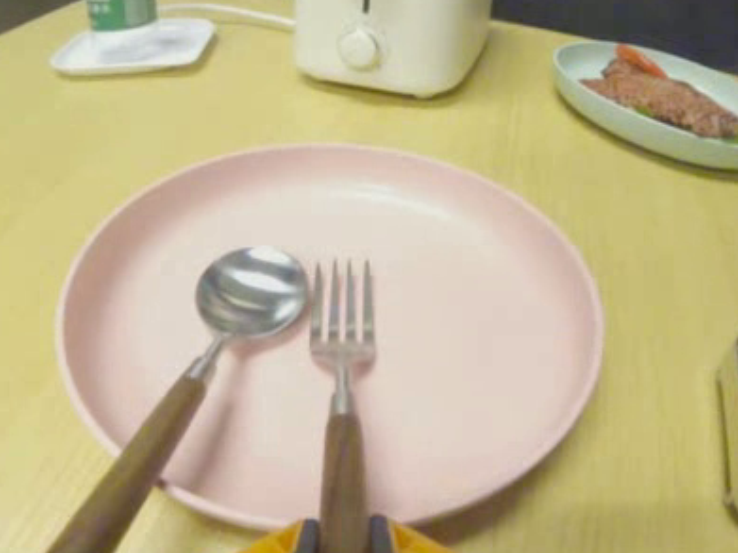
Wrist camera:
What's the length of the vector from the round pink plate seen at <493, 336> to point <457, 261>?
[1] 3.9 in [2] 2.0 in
[2]
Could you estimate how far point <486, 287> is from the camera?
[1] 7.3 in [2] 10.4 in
[2]
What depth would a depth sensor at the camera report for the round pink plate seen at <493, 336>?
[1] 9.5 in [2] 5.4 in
[1]
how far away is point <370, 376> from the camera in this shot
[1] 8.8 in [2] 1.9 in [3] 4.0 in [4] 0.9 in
[1]
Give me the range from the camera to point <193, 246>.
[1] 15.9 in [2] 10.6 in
[2]
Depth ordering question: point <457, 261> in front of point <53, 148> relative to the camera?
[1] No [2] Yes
[2]
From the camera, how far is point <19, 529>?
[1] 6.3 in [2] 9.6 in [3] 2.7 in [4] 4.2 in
[1]
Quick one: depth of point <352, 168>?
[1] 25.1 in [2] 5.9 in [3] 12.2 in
[3]
